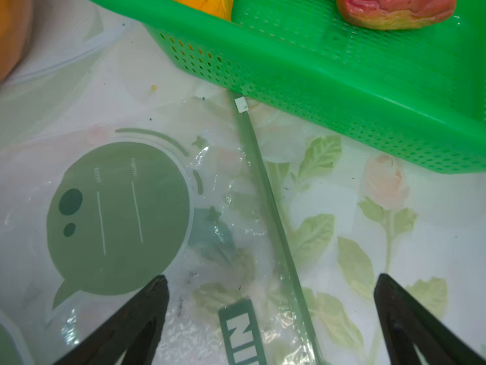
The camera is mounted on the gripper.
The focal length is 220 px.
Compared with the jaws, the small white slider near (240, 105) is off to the left.
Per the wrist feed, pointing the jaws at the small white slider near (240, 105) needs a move up.
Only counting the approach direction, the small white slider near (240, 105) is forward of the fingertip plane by 5.9 inches.
